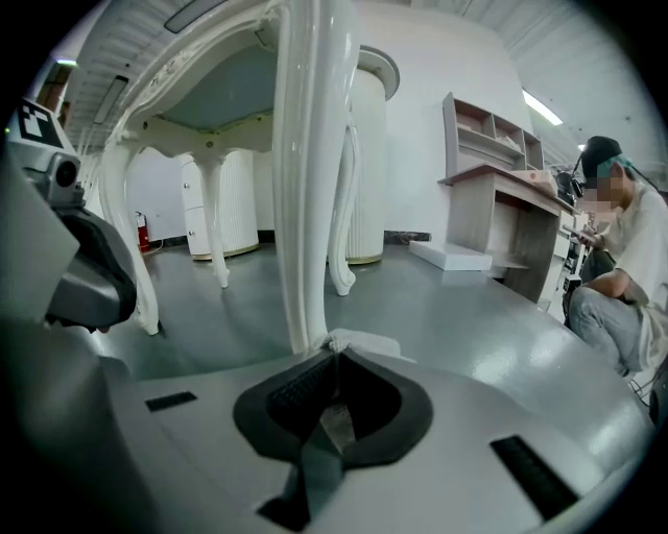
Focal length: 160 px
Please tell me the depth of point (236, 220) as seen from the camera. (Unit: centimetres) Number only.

68.7

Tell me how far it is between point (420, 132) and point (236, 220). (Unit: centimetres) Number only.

121.6

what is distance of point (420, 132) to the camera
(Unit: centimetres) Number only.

75.2

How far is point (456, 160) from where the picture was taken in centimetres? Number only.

68.5

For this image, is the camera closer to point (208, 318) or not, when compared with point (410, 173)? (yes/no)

Yes

